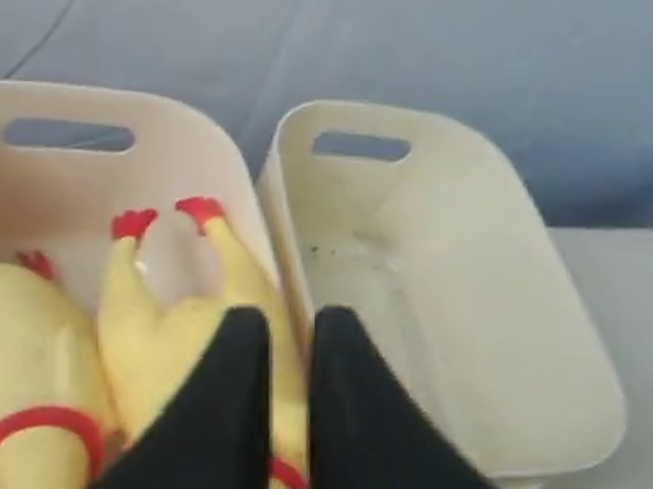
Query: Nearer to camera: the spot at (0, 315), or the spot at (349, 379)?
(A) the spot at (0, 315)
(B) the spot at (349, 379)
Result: (B)
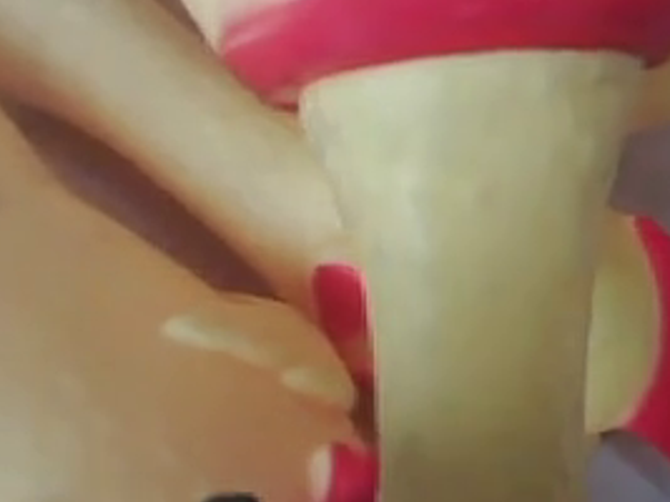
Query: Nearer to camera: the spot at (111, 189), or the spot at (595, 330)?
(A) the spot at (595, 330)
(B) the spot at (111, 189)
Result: (A)
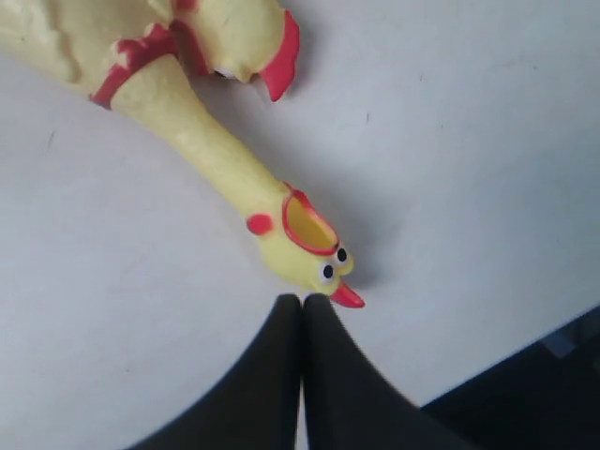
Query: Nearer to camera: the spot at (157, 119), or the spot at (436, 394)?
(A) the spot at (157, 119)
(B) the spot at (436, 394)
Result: (A)
